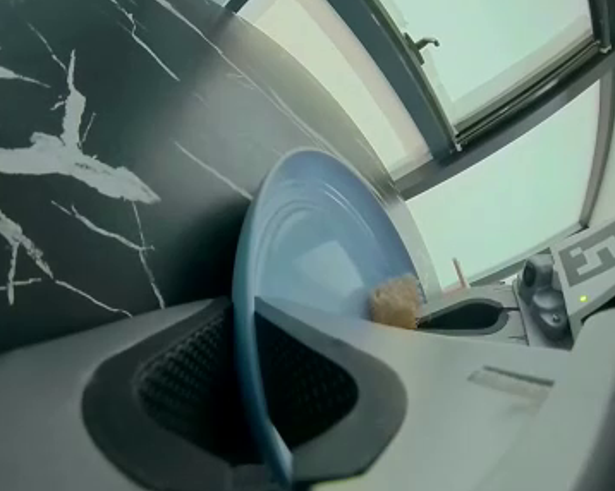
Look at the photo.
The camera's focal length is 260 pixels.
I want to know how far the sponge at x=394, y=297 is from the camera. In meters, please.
It's about 0.216 m away.

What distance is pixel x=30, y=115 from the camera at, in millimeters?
About 54 mm from the camera.

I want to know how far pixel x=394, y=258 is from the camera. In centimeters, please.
Depth: 27.2 cm.

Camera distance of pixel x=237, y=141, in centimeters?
The camera is 16.8 cm from pixel x=237, y=141.

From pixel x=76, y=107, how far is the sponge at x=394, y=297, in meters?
About 0.242 m.

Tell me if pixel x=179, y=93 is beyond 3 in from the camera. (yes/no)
Yes

